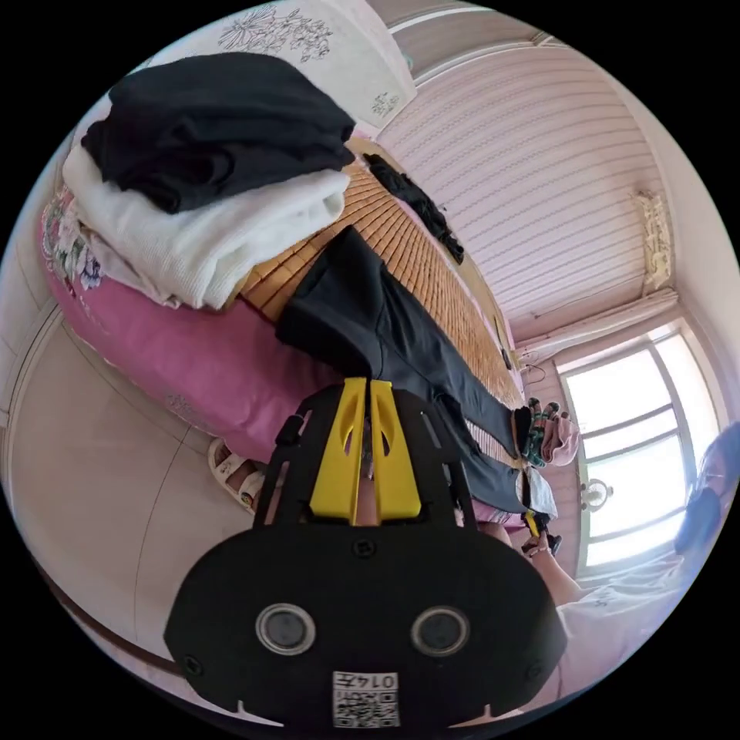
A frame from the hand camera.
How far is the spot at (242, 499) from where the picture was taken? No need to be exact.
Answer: approx. 516 mm
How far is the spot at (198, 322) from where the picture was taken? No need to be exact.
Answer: approx. 185 mm
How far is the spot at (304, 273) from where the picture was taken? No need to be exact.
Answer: approx. 301 mm
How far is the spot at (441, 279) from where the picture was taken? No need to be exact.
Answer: approx. 789 mm
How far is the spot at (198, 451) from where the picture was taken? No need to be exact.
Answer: approx. 535 mm
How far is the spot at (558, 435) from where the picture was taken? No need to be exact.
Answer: approx. 918 mm
